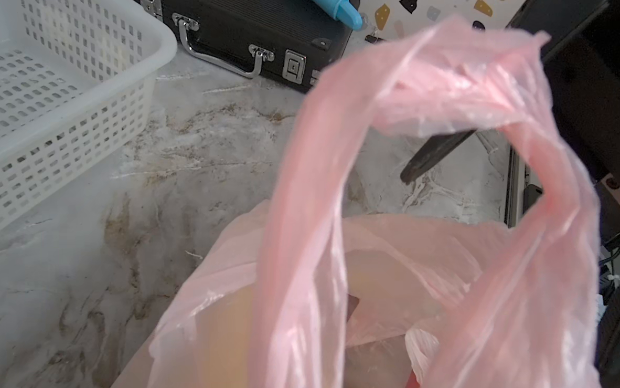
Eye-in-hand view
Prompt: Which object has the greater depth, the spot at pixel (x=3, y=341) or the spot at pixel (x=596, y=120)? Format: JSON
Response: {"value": "spot at pixel (x=3, y=341)"}

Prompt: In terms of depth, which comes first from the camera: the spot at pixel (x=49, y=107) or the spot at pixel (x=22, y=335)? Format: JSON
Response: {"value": "spot at pixel (x=22, y=335)"}

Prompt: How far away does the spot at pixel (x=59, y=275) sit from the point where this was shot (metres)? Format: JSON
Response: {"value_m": 0.312}

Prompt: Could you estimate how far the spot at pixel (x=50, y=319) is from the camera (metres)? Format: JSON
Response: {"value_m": 0.291}

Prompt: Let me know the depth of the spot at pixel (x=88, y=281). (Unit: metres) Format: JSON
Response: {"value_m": 0.313}

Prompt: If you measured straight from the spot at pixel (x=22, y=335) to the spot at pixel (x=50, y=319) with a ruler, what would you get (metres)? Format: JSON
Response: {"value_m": 0.019}

